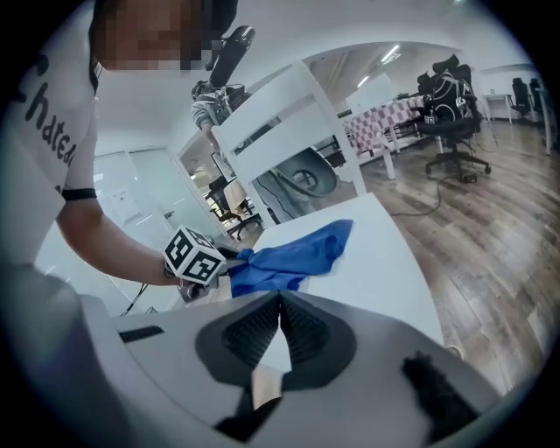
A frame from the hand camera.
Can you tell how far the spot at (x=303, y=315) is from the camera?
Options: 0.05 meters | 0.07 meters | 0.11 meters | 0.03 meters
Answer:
0.07 meters
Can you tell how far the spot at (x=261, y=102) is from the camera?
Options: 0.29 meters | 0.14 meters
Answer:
0.29 meters
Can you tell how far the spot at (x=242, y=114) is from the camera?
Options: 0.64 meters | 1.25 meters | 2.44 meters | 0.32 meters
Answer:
0.32 meters
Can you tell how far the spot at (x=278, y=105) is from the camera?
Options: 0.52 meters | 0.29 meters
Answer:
0.29 meters
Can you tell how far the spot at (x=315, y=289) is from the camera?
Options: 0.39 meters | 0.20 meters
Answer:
0.20 meters
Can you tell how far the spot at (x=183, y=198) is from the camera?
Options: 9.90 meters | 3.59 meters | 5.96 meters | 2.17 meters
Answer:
2.17 meters
